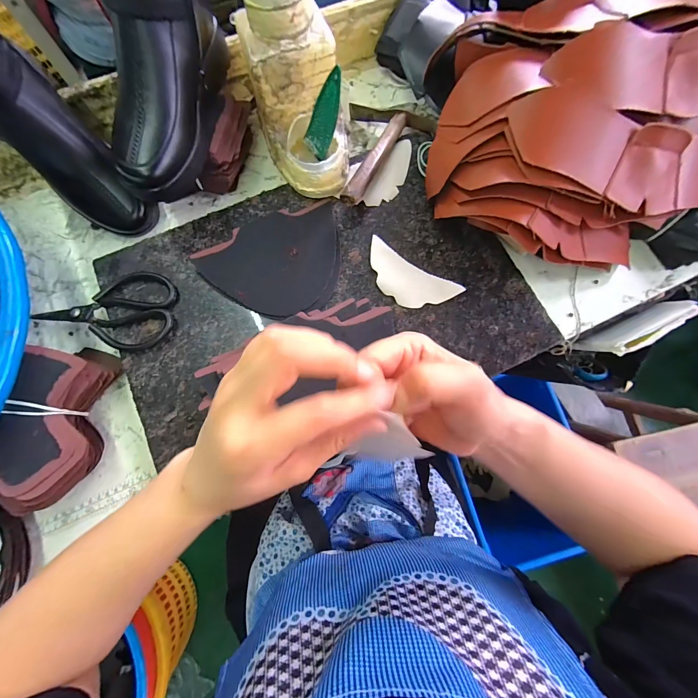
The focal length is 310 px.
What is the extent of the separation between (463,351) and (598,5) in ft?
1.276

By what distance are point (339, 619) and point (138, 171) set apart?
46.2cm

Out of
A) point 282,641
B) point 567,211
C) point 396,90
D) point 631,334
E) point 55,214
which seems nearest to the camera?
point 282,641

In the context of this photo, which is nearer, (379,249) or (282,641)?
(282,641)

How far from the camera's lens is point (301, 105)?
1.289ft

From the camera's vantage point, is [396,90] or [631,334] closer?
[631,334]

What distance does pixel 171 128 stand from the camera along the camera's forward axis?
0.342 metres

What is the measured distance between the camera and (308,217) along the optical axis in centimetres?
41.8

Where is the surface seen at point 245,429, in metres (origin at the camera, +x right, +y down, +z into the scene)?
(-0.050, 0.039, 0.151)

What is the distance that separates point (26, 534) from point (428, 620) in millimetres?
429

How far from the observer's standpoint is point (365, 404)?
0.538 ft

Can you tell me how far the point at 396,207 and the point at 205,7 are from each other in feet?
0.991

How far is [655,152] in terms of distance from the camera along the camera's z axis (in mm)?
319

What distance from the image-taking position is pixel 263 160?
1.553 ft

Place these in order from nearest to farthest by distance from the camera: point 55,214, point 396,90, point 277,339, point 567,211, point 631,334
point 277,339 → point 567,211 → point 631,334 → point 55,214 → point 396,90

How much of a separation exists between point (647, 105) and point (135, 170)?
53.9 cm

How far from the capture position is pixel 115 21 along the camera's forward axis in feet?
0.993

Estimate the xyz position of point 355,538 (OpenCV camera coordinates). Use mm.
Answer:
(8, 236, 390)

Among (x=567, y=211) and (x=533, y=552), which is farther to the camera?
(x=533, y=552)

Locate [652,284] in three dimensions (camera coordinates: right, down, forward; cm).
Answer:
(41.6, -8.8, 42.8)

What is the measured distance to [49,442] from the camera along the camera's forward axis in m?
0.317

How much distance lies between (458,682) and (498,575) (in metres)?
0.156

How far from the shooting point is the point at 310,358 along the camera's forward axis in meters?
0.151
